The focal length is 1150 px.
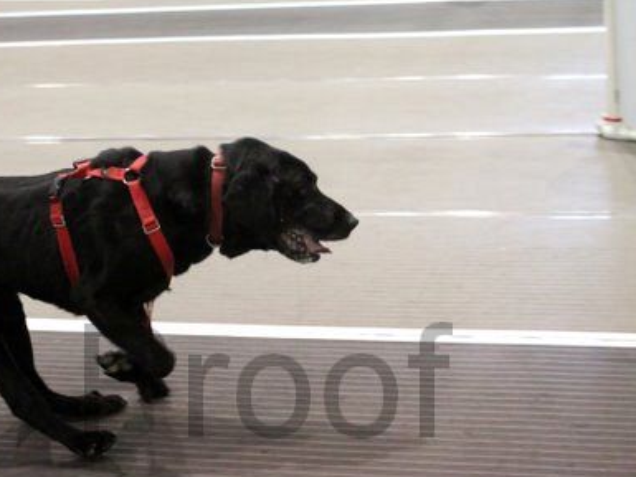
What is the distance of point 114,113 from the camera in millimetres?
6492

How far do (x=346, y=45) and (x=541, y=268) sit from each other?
3.77m

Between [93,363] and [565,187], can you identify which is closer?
[93,363]

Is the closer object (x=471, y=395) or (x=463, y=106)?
(x=471, y=395)

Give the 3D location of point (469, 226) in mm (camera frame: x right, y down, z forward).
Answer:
(597, -45, 4566)

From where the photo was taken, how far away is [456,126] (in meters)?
5.86

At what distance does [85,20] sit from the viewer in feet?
29.6

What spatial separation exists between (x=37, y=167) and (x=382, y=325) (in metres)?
2.49

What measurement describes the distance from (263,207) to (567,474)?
99 cm

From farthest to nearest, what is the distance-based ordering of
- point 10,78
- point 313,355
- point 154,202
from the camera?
point 10,78 > point 313,355 > point 154,202

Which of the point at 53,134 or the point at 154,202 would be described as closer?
the point at 154,202

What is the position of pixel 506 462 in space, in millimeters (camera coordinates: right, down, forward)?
(473, 565, 2905)

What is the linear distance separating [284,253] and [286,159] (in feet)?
0.80

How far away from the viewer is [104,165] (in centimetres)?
297

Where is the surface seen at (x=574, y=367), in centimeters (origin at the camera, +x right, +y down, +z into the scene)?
(75, 38, 339)

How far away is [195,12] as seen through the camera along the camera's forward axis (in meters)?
8.98

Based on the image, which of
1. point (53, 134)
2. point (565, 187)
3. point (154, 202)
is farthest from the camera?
point (53, 134)

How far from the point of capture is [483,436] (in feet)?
9.96

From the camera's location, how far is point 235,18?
862 centimetres

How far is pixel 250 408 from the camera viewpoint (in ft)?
10.6

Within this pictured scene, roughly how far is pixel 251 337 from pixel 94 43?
16.4ft

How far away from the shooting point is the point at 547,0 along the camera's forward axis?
27.3 ft

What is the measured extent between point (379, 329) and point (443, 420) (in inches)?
24.6
